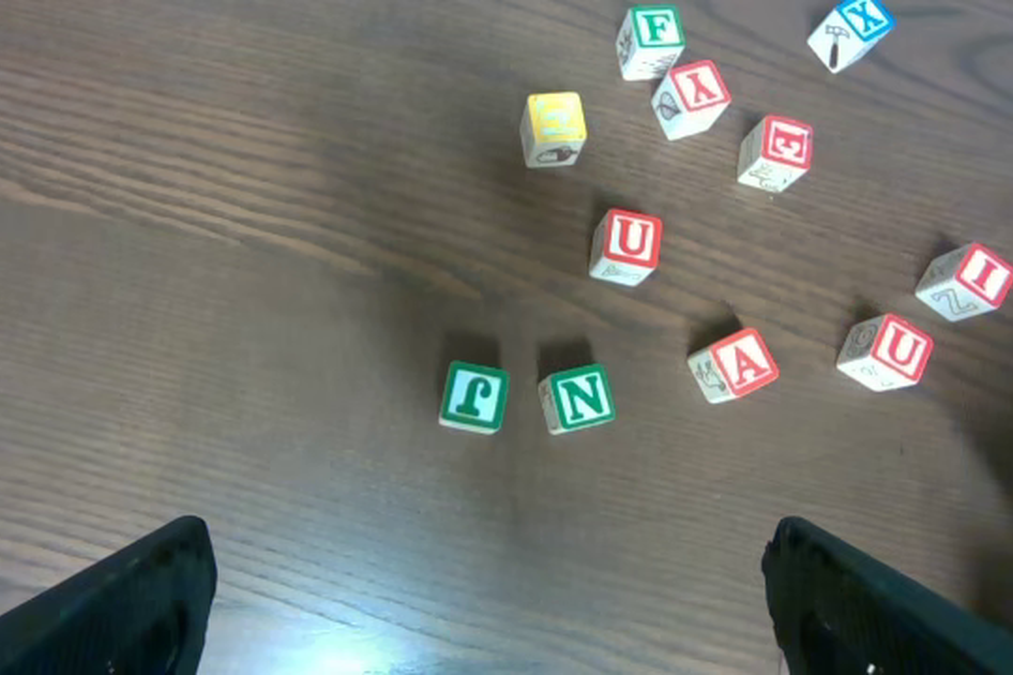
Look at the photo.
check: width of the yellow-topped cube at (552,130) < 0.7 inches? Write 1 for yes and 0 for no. 0
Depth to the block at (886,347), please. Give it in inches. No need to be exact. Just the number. 13
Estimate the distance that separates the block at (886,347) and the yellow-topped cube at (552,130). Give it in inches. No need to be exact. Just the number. 9
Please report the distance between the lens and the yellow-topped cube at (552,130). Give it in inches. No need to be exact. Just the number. 14
